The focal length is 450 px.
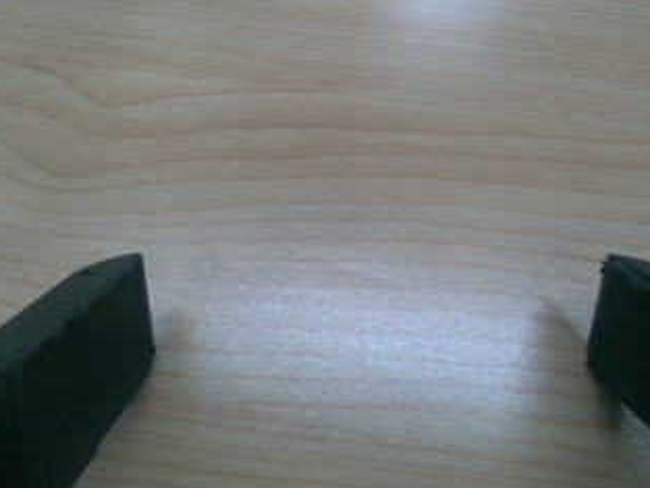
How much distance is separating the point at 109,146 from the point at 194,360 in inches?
2.59

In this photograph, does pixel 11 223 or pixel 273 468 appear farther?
pixel 11 223

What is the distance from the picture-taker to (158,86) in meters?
0.134

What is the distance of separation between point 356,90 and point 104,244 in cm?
8.1

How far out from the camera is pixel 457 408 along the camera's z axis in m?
0.094

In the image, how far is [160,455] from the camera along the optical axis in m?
0.090

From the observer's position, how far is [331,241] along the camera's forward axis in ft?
0.364

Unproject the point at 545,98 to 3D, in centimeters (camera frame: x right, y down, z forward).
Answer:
(6.4, -4.3, 13.1)

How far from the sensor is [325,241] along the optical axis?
0.111 metres

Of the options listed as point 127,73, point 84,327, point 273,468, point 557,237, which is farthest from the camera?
point 127,73

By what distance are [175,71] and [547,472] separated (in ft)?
0.461

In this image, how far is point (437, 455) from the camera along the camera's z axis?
9.0 centimetres

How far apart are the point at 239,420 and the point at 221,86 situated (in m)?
0.093

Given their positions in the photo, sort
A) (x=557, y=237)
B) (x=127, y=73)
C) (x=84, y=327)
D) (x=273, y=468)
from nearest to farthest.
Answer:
(x=84, y=327) → (x=273, y=468) → (x=557, y=237) → (x=127, y=73)

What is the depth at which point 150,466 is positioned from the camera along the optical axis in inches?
3.53

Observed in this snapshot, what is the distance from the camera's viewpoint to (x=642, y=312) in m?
0.073

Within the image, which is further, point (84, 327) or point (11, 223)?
point (11, 223)

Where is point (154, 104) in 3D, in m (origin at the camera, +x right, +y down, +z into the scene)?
(-0.049, -0.040, 0.130)

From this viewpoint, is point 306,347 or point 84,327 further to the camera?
point 306,347

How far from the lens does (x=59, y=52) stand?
14.0cm

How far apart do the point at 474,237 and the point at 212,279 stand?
0.211ft

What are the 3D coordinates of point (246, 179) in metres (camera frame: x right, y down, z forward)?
(-0.021, -0.017, 0.119)

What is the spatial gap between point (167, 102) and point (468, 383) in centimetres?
11.0
